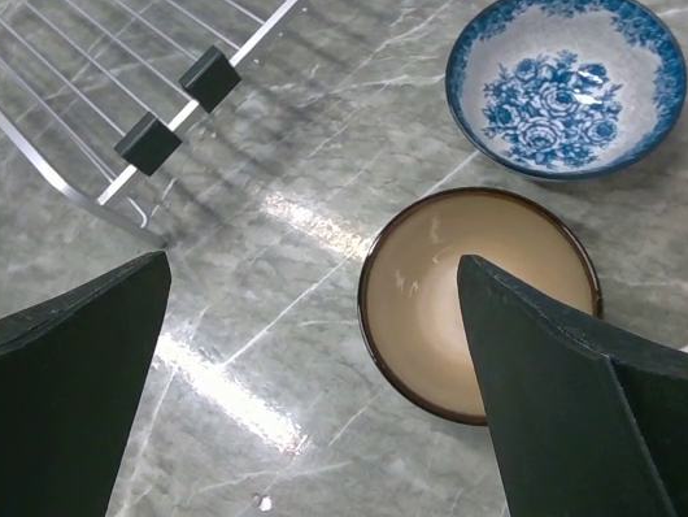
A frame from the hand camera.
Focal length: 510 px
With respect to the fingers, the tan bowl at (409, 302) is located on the right.
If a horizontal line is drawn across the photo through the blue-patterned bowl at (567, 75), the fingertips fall below it.
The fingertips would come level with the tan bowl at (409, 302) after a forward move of 5.9 cm.
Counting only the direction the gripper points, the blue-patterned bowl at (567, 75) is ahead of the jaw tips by 18.0 cm.
